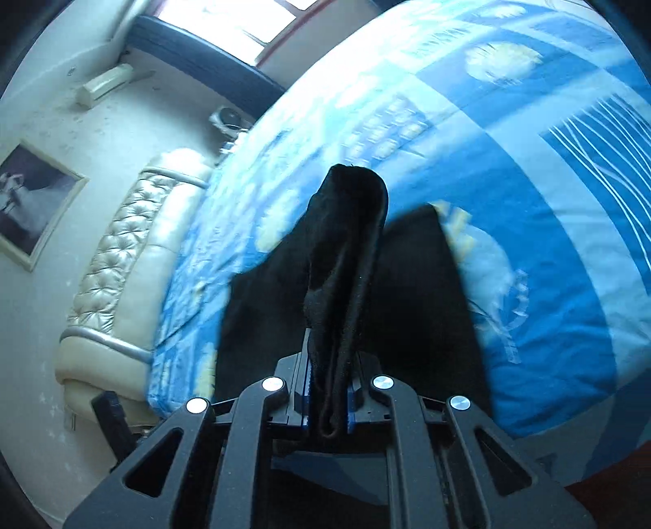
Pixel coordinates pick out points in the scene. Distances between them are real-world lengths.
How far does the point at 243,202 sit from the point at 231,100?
8.641 feet

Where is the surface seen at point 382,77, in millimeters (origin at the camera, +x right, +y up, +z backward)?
(111, 406, -393)

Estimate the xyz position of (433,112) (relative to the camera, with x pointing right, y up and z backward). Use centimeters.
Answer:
(13.1, 20.1, -24.5)

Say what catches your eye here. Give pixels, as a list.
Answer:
- pants [346, 260]

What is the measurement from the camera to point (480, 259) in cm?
15.6

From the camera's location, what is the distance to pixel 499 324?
0.129 meters

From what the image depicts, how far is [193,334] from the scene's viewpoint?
576mm

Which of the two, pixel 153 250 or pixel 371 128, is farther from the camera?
pixel 153 250

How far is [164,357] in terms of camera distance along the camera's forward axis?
77.2 centimetres

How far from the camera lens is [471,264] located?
6.28 inches

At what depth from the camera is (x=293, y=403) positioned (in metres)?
0.072

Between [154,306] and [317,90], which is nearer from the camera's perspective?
[317,90]

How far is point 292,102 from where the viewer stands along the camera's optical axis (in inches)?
35.72

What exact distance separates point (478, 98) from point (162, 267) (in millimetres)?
1499

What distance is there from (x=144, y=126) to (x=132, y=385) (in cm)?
232.6

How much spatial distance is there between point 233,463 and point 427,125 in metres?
0.332

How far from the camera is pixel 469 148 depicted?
191mm

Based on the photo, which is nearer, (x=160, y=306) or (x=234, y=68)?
(x=160, y=306)
